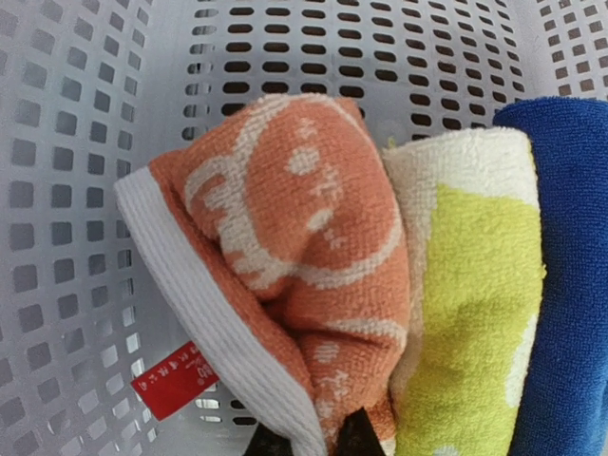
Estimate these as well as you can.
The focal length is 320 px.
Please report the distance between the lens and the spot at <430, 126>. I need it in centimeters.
~13.7 centimetres.
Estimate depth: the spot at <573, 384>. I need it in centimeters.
~7.1 centimetres.
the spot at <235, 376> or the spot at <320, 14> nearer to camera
The spot at <235, 376>.
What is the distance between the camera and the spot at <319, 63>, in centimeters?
~12.5 centimetres.
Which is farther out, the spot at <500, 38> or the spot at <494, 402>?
The spot at <500, 38>.
